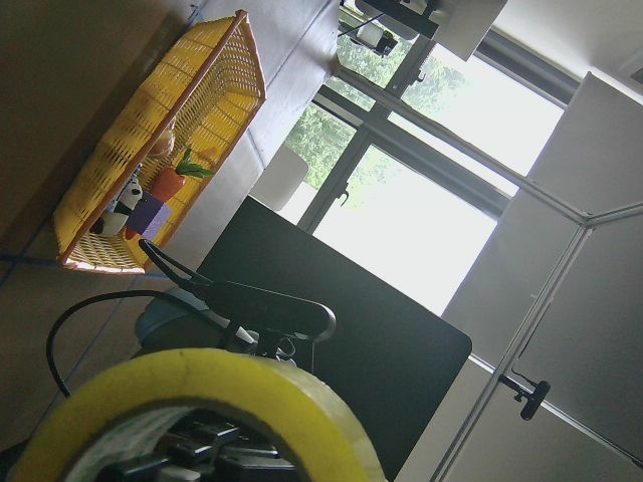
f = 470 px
how about the spot at (40,384), is it farther than 600mm from the camera
Yes.
At what distance from the camera does the spot at (1,189) appear?
492mm.
Find the depth of the spot at (336,55).
1425mm.
